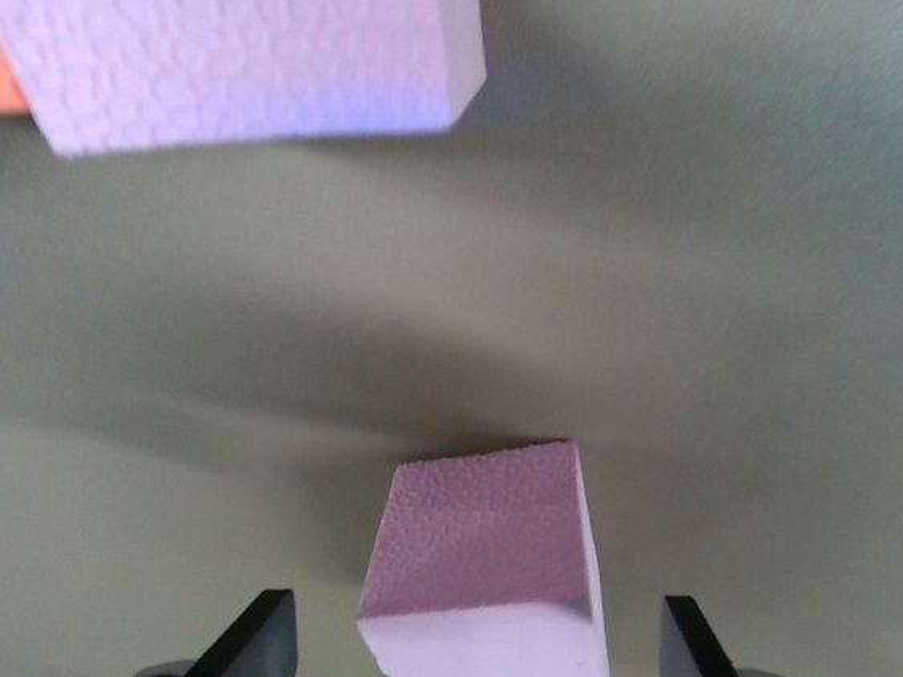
[INFO] fingertip closer (the pink block at (478,621) or the purple block at (116,72)): pink block
